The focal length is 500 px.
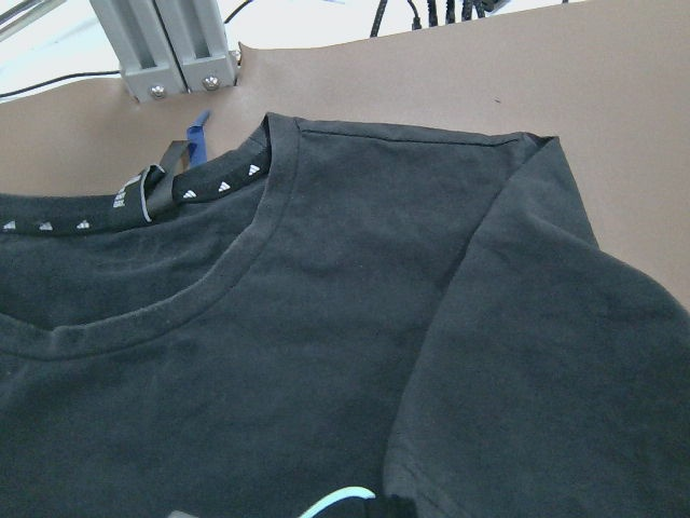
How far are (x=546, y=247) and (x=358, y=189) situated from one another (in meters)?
0.102

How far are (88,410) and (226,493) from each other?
0.235ft

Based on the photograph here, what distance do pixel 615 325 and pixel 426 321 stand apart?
0.082 m

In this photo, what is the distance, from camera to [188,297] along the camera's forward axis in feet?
0.790

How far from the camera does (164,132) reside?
0.301 m

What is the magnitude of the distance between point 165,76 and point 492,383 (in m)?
0.250

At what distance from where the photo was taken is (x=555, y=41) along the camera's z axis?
0.335 meters

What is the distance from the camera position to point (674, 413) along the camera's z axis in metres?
0.201

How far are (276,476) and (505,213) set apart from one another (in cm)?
16.7

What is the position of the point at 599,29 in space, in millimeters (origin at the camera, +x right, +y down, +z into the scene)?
(174, -156, 340)

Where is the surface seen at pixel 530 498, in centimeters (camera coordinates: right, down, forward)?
(7.3, 9.5, 19.7)

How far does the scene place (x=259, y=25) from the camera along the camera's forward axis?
0.526 metres

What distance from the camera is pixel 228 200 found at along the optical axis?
27.5cm

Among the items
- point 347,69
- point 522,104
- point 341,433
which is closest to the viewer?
point 341,433

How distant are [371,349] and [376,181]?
98mm

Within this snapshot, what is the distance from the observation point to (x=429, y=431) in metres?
0.207

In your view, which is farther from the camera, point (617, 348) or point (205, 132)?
point (205, 132)

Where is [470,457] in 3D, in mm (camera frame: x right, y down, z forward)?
(51, 81, 203)

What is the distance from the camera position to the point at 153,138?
300 mm

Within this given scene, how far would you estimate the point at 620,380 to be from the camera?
0.692 ft

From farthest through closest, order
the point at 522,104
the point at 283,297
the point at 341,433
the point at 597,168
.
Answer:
the point at 522,104
the point at 597,168
the point at 283,297
the point at 341,433

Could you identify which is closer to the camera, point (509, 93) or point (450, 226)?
point (450, 226)

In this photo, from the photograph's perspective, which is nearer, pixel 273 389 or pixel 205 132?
pixel 273 389
